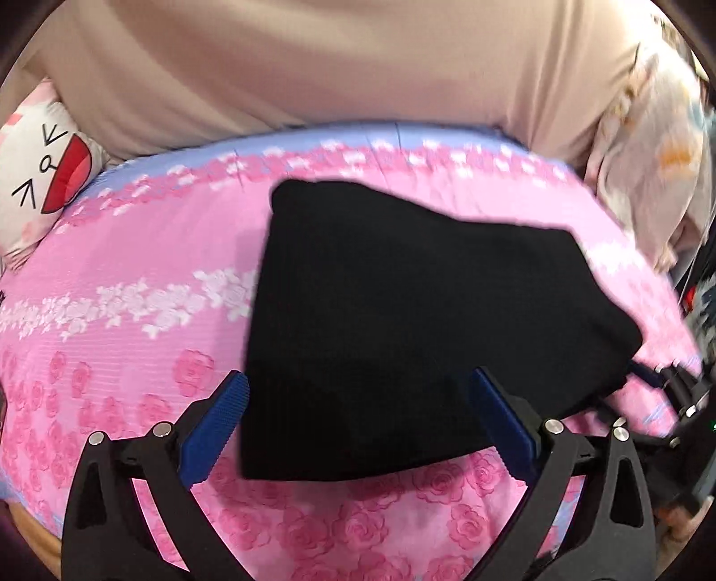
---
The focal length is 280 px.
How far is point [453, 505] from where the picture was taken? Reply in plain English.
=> Depth: 12 centimeters.
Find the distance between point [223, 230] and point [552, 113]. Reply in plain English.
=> Close to 68 centimeters.
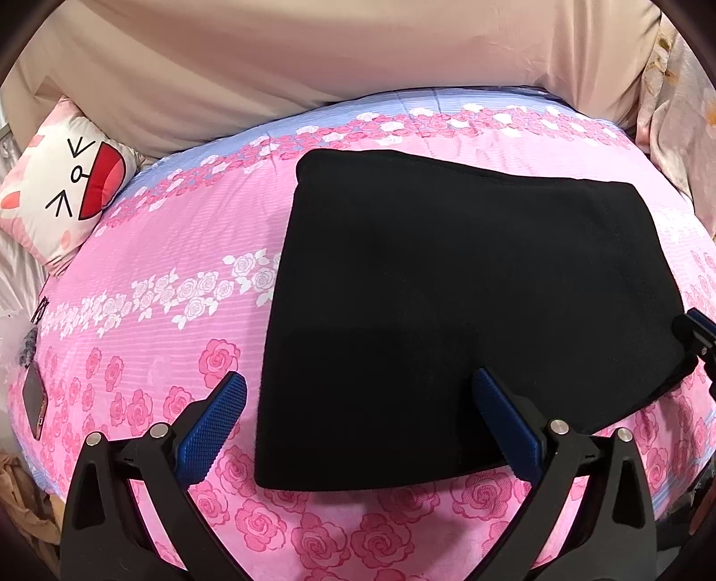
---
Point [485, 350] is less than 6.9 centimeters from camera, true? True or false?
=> false
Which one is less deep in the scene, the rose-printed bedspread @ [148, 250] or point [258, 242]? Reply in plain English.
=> It looks like point [258, 242] is nearer.
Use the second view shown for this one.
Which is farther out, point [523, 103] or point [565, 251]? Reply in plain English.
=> The farther one is point [523, 103].
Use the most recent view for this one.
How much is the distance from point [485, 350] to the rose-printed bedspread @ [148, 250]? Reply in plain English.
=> Roughly 37 centimeters.
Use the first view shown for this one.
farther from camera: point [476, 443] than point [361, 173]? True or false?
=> false
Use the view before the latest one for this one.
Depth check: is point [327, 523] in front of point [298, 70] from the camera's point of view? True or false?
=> true
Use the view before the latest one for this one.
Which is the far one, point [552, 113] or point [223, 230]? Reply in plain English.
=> Point [552, 113], I'd say.
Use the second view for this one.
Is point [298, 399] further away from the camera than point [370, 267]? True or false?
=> false
